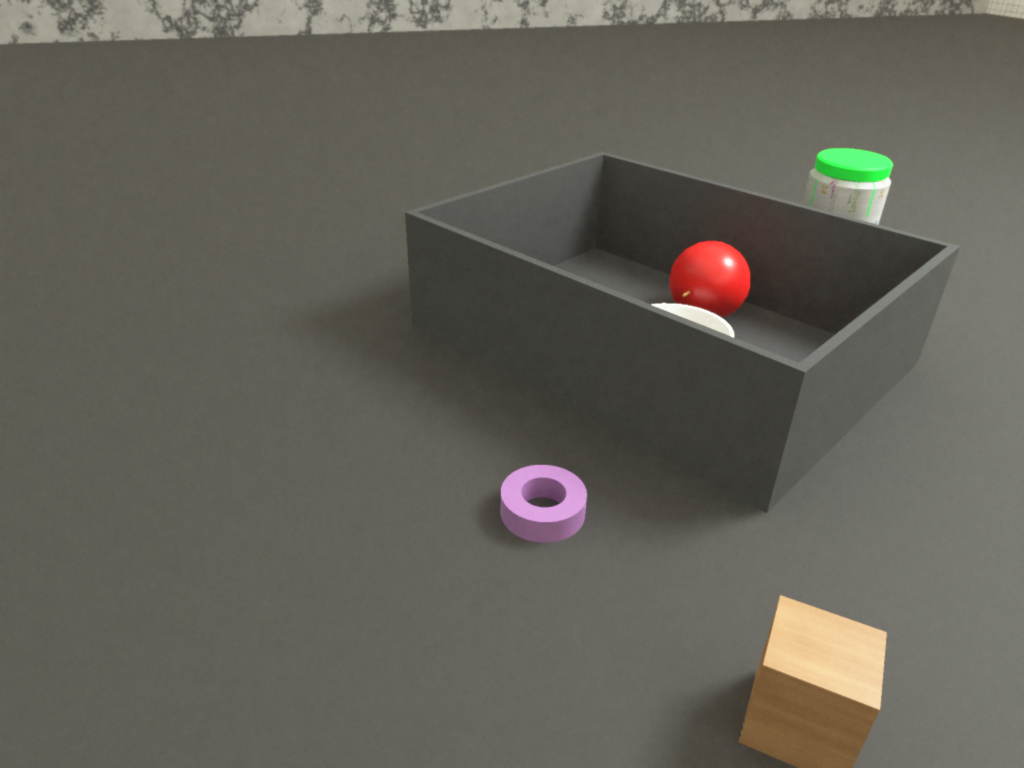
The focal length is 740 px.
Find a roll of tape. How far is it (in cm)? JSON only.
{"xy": [540, 518], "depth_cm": 50.1}
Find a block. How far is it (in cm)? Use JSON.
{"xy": [815, 688], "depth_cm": 34.7}
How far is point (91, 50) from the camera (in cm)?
209.1
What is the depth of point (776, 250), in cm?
76.9
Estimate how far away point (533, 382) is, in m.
0.666
